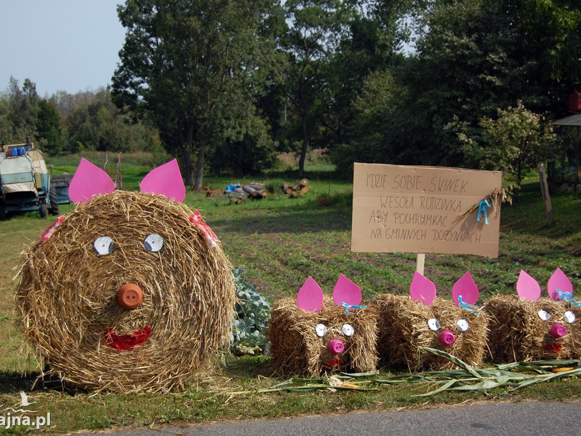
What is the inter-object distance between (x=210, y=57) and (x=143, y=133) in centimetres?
3357

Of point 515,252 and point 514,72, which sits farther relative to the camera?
point 514,72

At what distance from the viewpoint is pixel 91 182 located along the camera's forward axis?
476 centimetres

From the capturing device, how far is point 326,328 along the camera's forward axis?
496cm

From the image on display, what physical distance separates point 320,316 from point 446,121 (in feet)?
50.3

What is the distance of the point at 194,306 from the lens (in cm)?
471

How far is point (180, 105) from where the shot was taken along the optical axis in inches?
1249

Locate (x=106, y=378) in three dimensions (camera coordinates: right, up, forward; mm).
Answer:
(-1431, -1249, 4606)

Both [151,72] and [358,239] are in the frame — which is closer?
[358,239]

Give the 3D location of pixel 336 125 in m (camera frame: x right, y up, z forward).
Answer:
(3.70, 7.40, 47.33)

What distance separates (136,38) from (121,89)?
345 cm

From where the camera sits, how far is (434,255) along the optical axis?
1198 centimetres

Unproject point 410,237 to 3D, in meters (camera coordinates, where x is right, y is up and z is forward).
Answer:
(1.17, -0.19, 5.78)

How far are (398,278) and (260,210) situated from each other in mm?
13851

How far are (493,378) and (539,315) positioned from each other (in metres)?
0.83

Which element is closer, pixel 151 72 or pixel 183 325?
pixel 183 325

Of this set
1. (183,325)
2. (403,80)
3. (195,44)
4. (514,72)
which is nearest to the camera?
(183,325)

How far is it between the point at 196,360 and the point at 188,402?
15.0 inches

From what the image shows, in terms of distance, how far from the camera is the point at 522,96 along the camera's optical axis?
58.1ft

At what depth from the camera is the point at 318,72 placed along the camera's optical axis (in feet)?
151

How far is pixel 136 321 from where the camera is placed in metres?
4.69

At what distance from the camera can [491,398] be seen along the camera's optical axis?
454 cm

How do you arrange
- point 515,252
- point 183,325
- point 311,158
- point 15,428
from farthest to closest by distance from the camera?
point 311,158 > point 515,252 > point 183,325 > point 15,428
